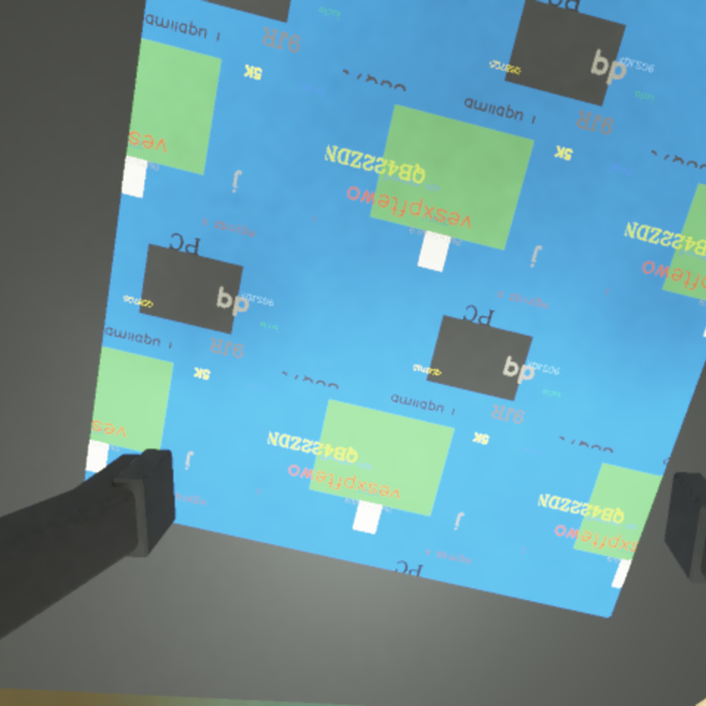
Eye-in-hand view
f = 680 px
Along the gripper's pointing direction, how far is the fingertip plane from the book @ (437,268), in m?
0.05 meters
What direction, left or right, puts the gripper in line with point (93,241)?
left
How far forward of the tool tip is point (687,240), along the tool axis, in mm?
52 millimeters
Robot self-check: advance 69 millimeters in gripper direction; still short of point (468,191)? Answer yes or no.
no
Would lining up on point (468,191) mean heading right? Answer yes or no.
yes
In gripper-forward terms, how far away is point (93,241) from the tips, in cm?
6 centimeters
